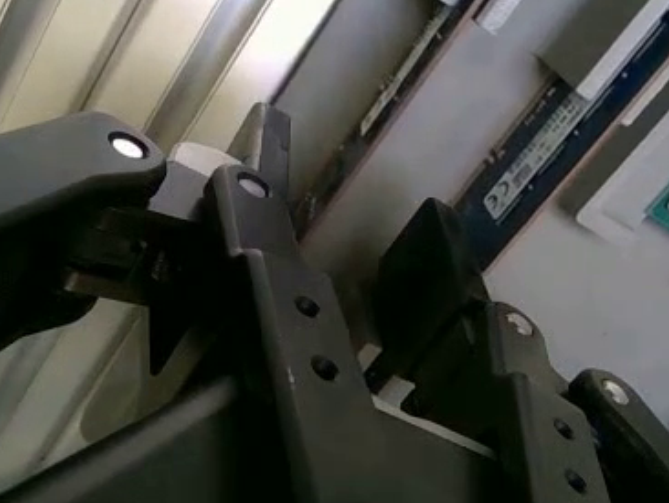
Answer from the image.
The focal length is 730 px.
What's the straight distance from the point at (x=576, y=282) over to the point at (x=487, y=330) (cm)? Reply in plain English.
Roughly 8.6 centimeters in a straight line.
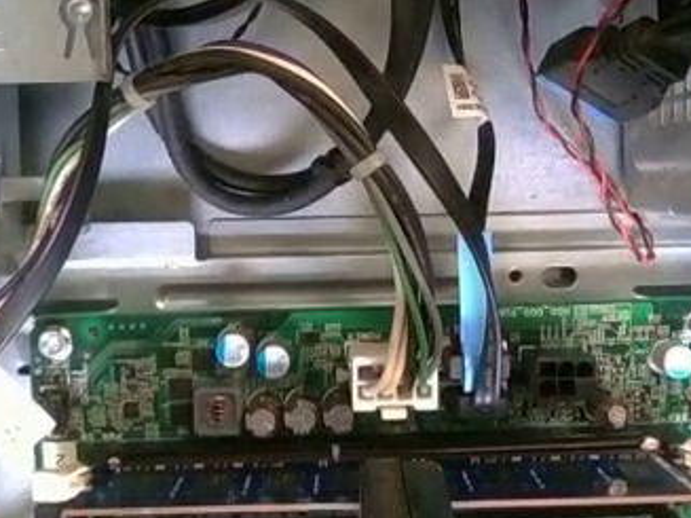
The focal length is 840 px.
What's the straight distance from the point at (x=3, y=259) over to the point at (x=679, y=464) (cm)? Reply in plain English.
Roughly 15.6 centimeters in a straight line.
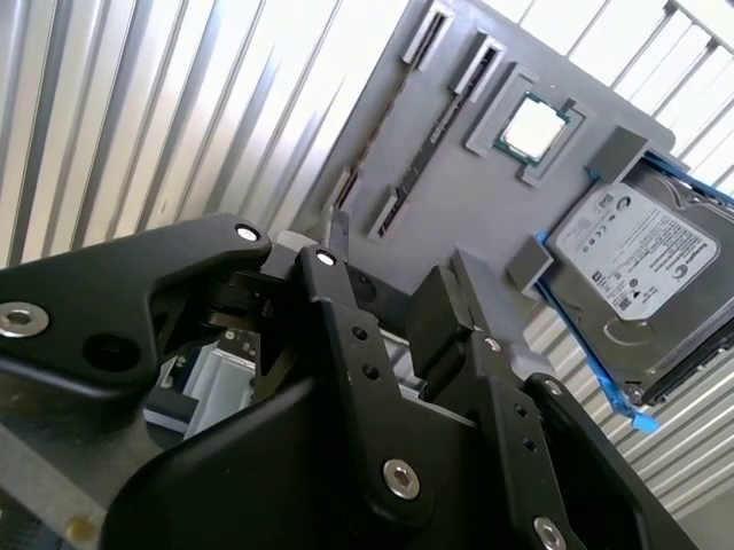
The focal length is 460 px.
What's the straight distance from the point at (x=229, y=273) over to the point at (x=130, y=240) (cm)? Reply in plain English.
Roughly 2.2 centimeters in a straight line.
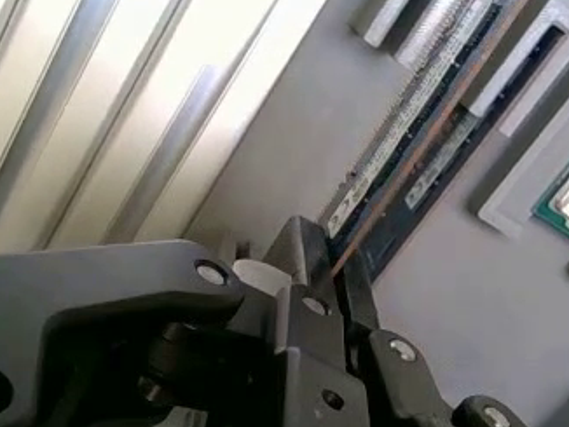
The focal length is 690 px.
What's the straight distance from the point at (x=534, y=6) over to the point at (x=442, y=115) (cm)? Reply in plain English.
Roughly 7.9 centimeters in a straight line.
